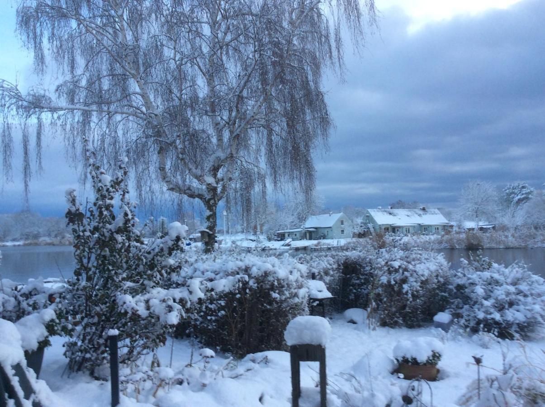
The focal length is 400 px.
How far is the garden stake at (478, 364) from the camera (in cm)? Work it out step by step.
Endpoints: (474, 355), (480, 399)
Physical span ≈ 36.1 cm
Span in pixels = √((480 − 474)² + (399 − 355)²) = 44 px
Depth = focal length × physical span ÷ span in pixels = 400 × 36.1 ÷ 44 = 328.2 cm
